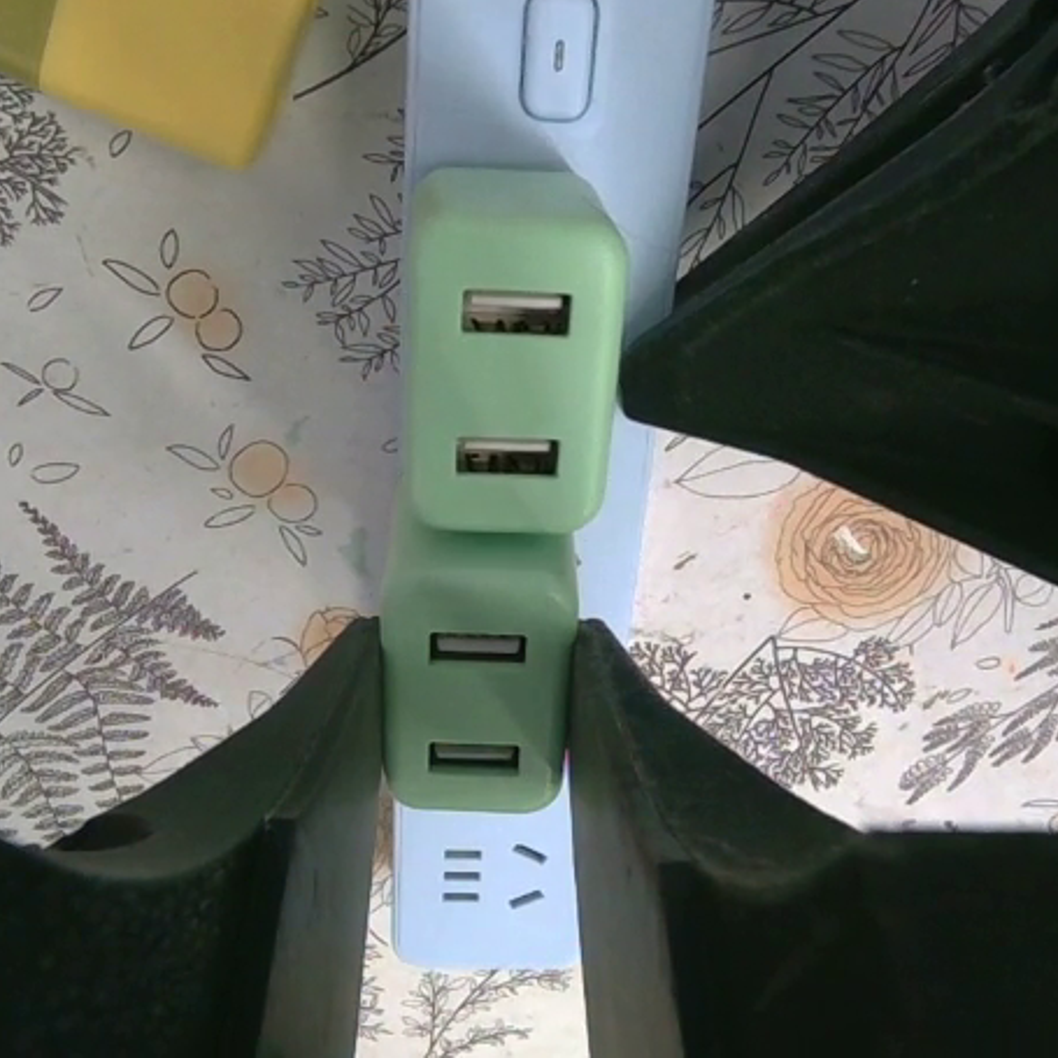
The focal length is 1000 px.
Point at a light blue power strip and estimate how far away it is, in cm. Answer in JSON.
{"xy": [487, 122], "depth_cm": 14.8}
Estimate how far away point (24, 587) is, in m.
0.212
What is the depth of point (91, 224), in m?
0.180
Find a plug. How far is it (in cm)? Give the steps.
Location: (515, 238)
Opposite edges: (411, 349), (620, 352)
Span in pixels = sqrt((620 - 411)**2 + (352 - 349)**2) = 209 px
Physical span ~ 2.4 cm
Depth = focal length * physical span / span in pixels = 1000 * 2.4 / 209 = 11.5 cm
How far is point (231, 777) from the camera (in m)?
0.087
